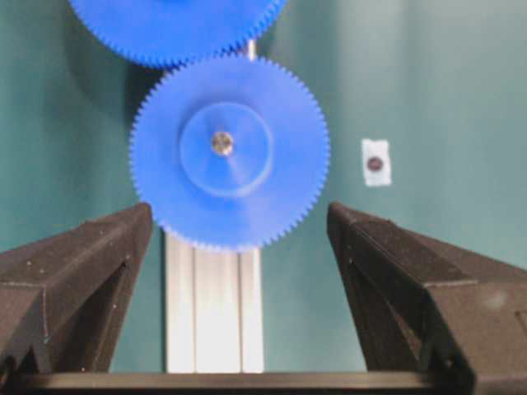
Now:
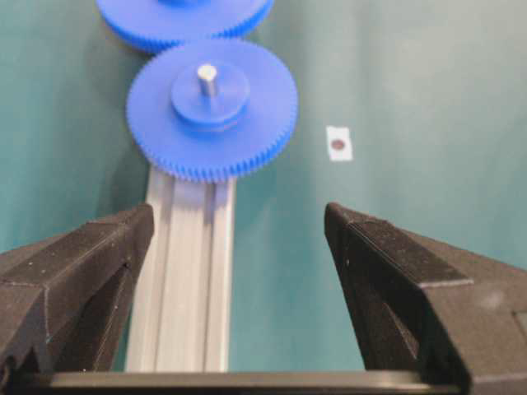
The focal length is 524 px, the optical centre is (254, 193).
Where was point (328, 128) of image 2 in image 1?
[364, 142]
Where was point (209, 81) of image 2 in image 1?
[225, 152]
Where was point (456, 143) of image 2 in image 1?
[511, 158]
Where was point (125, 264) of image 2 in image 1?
on the gripper
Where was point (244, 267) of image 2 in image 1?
[276, 315]
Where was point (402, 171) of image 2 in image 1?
[446, 197]
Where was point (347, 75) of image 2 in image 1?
[386, 63]
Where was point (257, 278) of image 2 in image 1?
[289, 327]
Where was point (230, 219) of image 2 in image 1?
[259, 277]
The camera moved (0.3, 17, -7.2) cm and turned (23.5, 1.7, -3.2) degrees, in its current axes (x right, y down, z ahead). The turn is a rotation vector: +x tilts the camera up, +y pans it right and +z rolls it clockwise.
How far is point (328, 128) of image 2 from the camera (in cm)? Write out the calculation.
In image 1: (364, 142)
Lens distortion: small
Without the rotation = (364, 142) rotated by (-23.5, -1.7, 3.2) degrees = (349, 368)
Parallax in y = 368 - 128 = 240 px
Pixels from centre = 368 - 193 = 175 px
Depth = (focal length * move down - pixels from centre * move ahead) / parallax = (524 * 17 - 175 * (-7.2)) / 240 = (8908 - (-1260)) / 240 = 10168 / 240 = 42.4 cm
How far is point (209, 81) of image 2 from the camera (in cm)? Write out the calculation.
In image 1: (225, 152)
Lens distortion: small
Without the rotation = (225, 152) rotated by (-23.5, -1.7, 3.2) degrees = (203, 372)
Parallax in y = 372 - 81 = 291 px
Pixels from centre = 372 - 193 = 179 px
Depth = (focal length * move down - pixels from centre * move ahead) / parallax = (524 * 17 - 179 * (-7.2)) / 291 = (8908 - (-1288.8)) / 291 = 10196.8 / 291 = 35.0 cm
